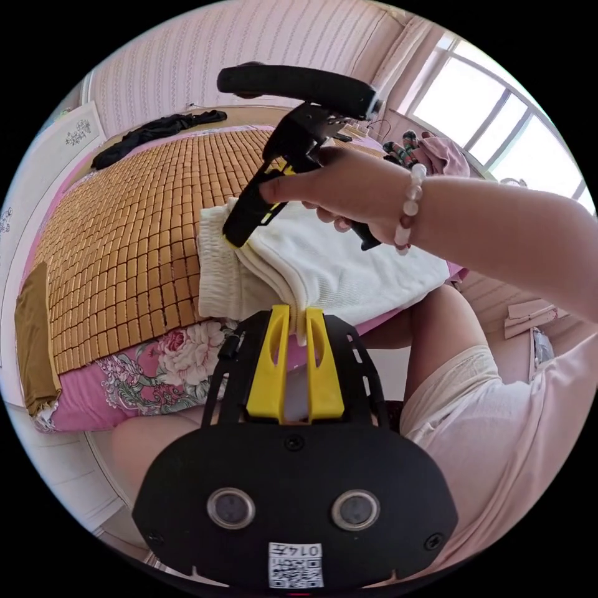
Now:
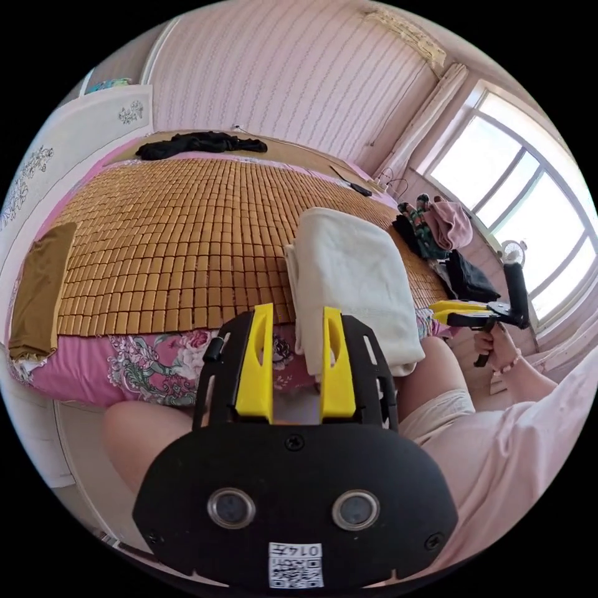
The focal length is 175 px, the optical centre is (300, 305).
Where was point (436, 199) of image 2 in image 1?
[425, 135]
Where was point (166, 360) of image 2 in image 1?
[149, 371]
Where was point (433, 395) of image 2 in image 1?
[450, 354]
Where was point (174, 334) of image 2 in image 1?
[151, 342]
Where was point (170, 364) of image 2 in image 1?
[155, 373]
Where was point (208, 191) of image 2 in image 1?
[164, 176]
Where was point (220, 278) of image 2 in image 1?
[186, 266]
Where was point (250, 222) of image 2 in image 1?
[213, 194]
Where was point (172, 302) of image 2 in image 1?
[142, 307]
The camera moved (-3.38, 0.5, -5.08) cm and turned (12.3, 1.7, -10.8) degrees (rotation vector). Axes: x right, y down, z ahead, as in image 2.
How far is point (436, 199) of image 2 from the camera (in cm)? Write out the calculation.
Same point in image 1: (425, 135)
Lens distortion: too large to triangulate
Depth by eye ~ 60.0 cm
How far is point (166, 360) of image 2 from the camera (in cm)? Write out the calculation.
Same point in image 1: (149, 371)
Lens distortion: too large to triangulate
Depth by eye ~ 20.3 cm
